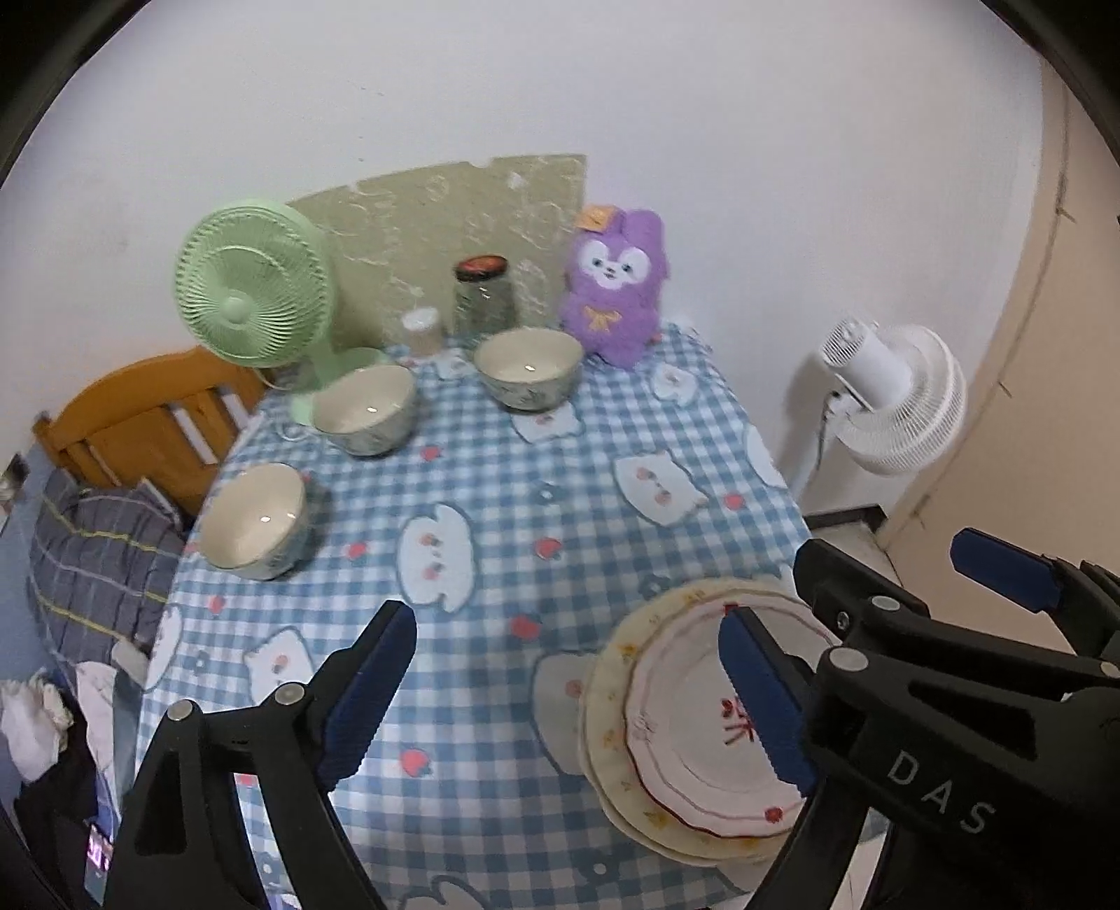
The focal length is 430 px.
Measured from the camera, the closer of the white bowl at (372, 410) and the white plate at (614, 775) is the white plate.
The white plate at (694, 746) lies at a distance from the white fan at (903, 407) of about 631 millimetres.
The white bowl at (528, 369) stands 68 millimetres high.
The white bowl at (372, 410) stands 70 millimetres high.
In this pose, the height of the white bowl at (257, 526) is 72 millimetres.
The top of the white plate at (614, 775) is 46 millimetres above the table.
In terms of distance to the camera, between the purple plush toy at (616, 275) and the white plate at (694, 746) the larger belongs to the purple plush toy.
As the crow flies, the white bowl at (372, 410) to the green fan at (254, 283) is 214 millimetres.
